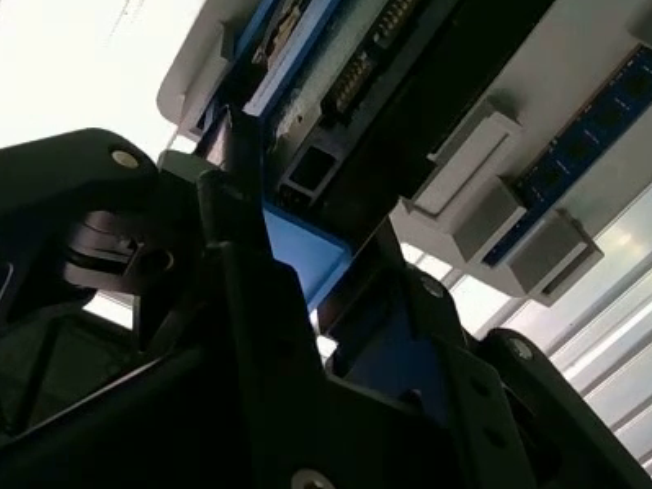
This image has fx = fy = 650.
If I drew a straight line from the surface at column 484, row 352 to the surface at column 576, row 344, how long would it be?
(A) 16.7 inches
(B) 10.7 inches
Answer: (B) 10.7 inches
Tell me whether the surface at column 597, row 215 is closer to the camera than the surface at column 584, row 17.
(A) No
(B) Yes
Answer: (A) No
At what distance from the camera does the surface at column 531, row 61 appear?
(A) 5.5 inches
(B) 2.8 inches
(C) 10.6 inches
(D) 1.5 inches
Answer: (C) 10.6 inches
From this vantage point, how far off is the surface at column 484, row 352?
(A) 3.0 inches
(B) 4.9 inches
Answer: (B) 4.9 inches
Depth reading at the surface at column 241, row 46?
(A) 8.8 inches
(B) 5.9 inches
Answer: (A) 8.8 inches
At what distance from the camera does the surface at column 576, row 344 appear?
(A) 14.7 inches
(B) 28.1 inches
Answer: (A) 14.7 inches
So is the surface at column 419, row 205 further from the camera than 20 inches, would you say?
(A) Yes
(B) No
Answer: (B) No
